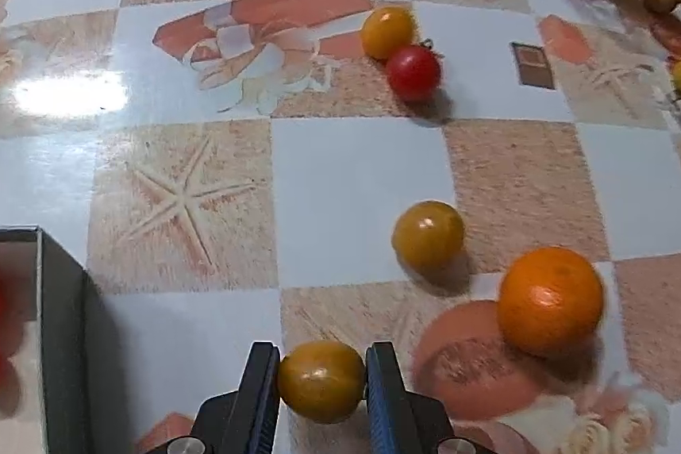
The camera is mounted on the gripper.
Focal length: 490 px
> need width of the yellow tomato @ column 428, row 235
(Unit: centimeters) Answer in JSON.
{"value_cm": 2.4}
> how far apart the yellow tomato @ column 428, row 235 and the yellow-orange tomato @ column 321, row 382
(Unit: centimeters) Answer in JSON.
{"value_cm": 6.2}
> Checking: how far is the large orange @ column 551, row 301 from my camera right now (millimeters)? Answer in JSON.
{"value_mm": 135}
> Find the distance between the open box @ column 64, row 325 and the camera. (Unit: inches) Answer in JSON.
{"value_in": 5.1}
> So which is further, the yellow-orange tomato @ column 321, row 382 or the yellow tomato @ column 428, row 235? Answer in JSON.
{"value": "yellow tomato"}
